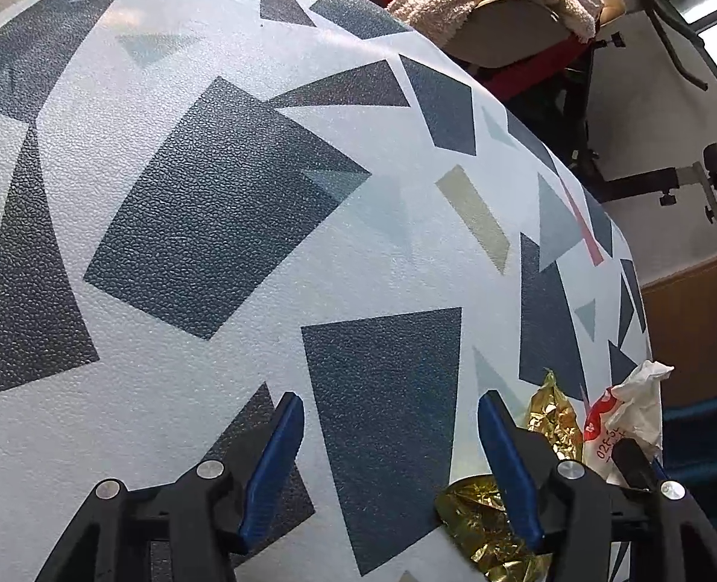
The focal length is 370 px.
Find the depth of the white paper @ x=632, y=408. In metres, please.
0.18 m

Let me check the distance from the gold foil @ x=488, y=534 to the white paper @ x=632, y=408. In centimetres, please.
12 cm

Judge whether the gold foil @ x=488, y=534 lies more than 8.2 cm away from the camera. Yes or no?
yes

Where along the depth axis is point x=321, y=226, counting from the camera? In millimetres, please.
198 mm

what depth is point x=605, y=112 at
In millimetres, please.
1005 mm

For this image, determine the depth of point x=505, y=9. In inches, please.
21 in

